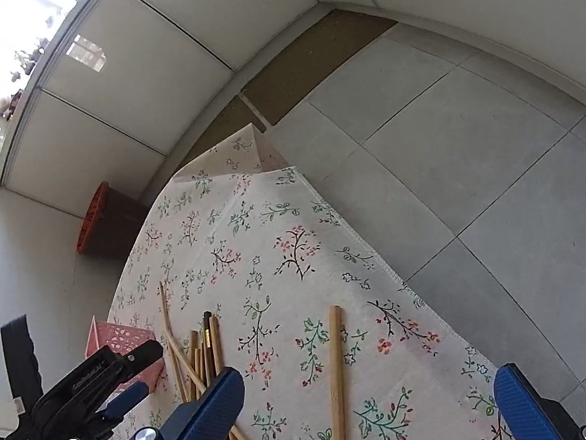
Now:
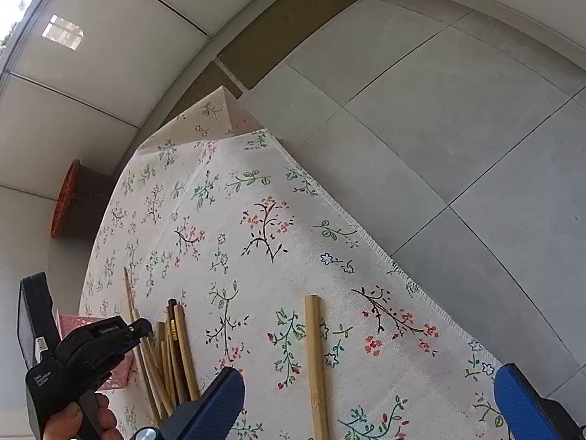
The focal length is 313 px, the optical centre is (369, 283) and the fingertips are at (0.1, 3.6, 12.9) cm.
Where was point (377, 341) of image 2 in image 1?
[387, 342]
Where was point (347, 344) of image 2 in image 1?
[363, 345]
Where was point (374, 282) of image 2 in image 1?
[387, 297]
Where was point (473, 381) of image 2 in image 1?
[468, 378]
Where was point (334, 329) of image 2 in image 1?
[353, 333]
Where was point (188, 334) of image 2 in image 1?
[221, 342]
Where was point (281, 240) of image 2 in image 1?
[310, 261]
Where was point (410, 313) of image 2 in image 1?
[416, 322]
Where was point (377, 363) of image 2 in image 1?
[387, 361]
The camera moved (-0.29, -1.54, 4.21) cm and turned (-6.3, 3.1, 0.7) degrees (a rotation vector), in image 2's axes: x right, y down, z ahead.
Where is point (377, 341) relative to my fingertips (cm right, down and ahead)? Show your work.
Match in image 1: (387, 342)
Lens distortion: small
Without the rotation = (387, 342) rotated by (6.3, -3.1, -0.7) degrees = (370, 307)
Shift in y = 307 − 341 = -34 px
Pixels from centre = 307 − 283 = 24 px
Depth = (focal length × move down − pixels from centre × move ahead) / shift = (313 × (-1.54) − 24 × 4.21) / (-34) = (-482.02 − 101.04) / (-34) = -583.06 / (-34) = 17.1 cm
Right of the camera = (x − centre x) × depth / focal length = (377 − 369) × 17.1 / 313 = 0.4 cm
Down from the camera = (y − centre y) × depth / focal length = (341 − 283) × 17.1 / 313 = 3.2 cm
From the fingertips = (right, down, depth) − fingertips = (0.4, 3.2, 17.1) − (0.1, 3.6, 12.9) = (0.3, -0.4, 4.2) cm
Between the fingers? no
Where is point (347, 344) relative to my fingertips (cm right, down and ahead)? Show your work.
Match in image 1: (363, 345)
Lens distortion: small
Without the rotation = (363, 345) rotated by (6.3, -3.1, -0.7) degrees = (347, 310)
Shift in y = 310 − 344 = -34 px
Pixels from centre = 310 − 283 = 27 px
Depth = (focal length × move down − pixels from centre × move ahead) / shift = (313 × (-1.54) − 27 × 4.21) / (-34) = (-482.02 − 113.67) / (-34) = -595.69 / (-34) = 17.5 cm
Right of the camera = (x − centre x) × depth / focal length = (347 − 369) × 17.5 / 313 = -1.2 cm
Down from the camera = (y − centre y) × depth / focal length = (344 − 283) × 17.5 / 313 = 3.4 cm
From the fingertips = (right, down, depth) − fingertips = (-1.2, 3.4, 17.5) − (0.1, 3.6, 12.9) = (-1.3, -0.2, 4.6) cm
Between the fingers? no
